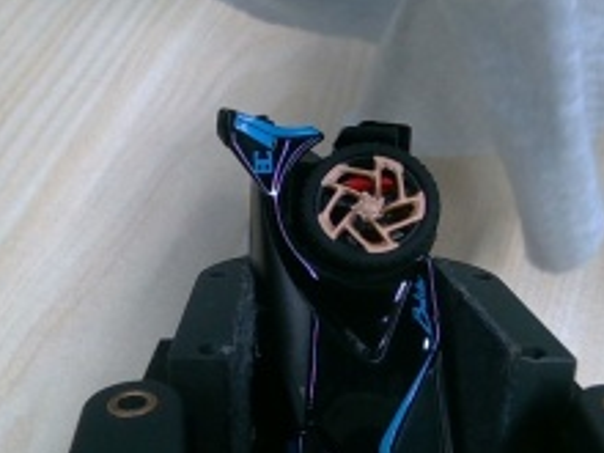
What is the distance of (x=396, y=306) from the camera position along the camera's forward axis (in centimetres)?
8.6

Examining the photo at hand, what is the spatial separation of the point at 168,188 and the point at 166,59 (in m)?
0.048

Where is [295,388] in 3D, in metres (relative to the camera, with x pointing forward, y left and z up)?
(0.084, 0.001, -0.023)

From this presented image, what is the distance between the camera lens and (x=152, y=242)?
0.539 feet

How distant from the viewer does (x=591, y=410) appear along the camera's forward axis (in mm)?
66

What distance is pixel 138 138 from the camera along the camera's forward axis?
180 mm

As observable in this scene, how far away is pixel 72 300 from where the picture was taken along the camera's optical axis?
156 millimetres

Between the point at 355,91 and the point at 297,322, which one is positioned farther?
the point at 355,91

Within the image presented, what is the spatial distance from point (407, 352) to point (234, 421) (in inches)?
1.05

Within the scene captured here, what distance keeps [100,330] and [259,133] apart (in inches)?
3.29

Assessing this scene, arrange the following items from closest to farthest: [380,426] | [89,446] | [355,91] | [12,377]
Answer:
[89,446] → [380,426] → [12,377] → [355,91]

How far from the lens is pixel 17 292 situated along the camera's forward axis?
6.15 inches

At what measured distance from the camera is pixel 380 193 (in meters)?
0.089

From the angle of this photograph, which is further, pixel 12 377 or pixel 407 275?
pixel 12 377

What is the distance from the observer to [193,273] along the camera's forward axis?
160 millimetres

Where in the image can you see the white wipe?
[520,61]

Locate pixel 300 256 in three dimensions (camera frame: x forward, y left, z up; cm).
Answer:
(8.9, 0.0, -0.5)

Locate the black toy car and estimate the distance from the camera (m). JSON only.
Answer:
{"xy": [355, 391], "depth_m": 0.082}
